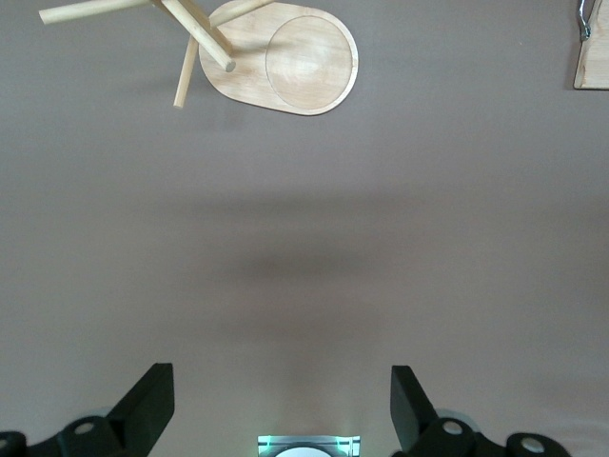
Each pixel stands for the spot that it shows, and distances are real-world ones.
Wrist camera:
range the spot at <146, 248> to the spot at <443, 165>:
47.8 cm
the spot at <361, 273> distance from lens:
59.9 cm
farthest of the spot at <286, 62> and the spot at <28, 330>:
the spot at <28, 330>
